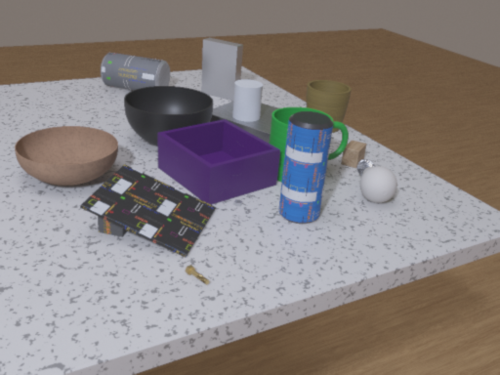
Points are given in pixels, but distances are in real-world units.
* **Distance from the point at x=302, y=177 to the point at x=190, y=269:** 7.1 inches
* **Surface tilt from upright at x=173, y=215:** 73 degrees
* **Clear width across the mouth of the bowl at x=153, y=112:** 5.2 inches
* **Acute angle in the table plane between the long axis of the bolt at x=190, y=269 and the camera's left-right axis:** 45 degrees
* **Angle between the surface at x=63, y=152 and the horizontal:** 38 degrees
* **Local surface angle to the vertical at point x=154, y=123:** 6 degrees
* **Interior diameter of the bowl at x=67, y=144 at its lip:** 5.1 inches
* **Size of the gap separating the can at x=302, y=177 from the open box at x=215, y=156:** 2.1 inches
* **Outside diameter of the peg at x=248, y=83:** 1.8 inches
